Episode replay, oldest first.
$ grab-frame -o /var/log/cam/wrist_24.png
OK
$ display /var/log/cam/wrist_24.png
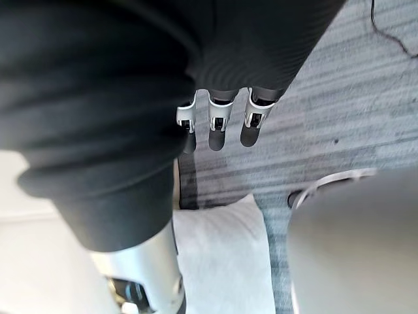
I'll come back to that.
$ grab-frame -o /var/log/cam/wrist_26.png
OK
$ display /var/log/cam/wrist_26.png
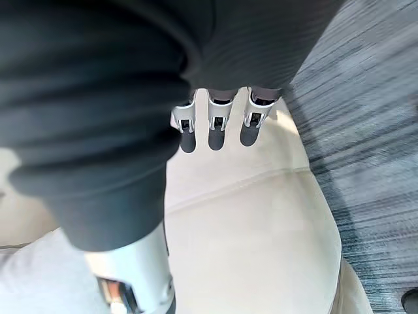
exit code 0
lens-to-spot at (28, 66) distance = 4 centimetres
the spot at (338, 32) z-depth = 48 centimetres
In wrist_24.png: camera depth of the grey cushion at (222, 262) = 41 centimetres
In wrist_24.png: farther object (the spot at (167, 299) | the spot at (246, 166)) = the spot at (246, 166)
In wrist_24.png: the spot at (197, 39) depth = 6 centimetres
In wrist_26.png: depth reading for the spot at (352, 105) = 47 centimetres
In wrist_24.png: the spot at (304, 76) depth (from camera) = 56 centimetres
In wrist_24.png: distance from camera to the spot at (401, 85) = 47 centimetres
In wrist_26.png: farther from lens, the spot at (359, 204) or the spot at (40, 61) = the spot at (359, 204)
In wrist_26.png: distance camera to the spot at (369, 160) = 46 centimetres
